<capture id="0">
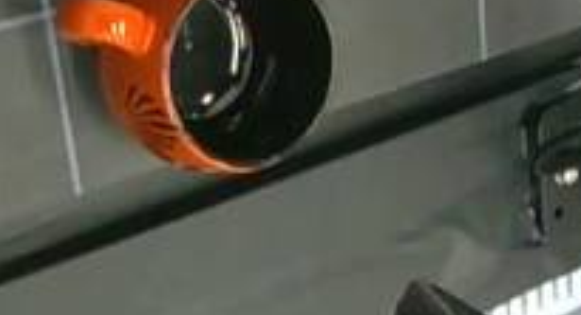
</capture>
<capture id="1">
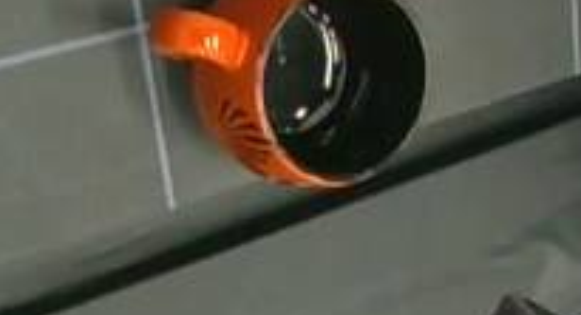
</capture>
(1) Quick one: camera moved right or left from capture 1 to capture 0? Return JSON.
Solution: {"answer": "right"}
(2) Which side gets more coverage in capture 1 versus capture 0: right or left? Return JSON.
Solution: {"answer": "left"}
